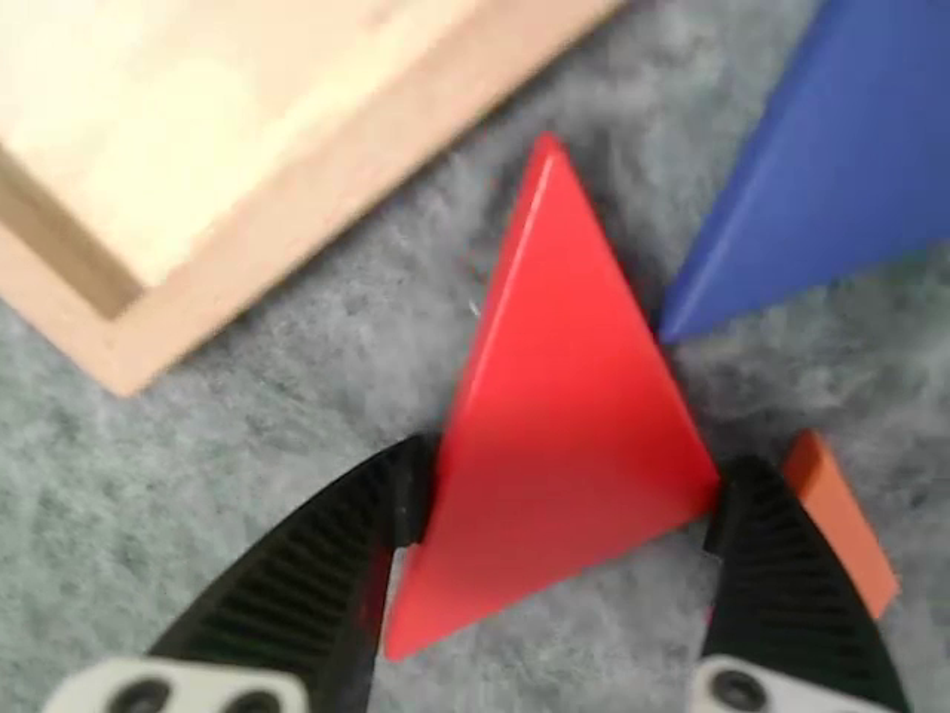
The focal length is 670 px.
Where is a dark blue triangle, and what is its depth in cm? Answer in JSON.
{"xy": [839, 184], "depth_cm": 8.7}
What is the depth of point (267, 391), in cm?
11.2
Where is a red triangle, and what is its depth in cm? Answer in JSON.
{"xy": [575, 459], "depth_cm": 10.4}
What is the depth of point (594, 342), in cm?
9.4
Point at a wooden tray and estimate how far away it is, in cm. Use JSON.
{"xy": [193, 144], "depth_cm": 9.2}
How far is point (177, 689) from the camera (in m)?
0.07
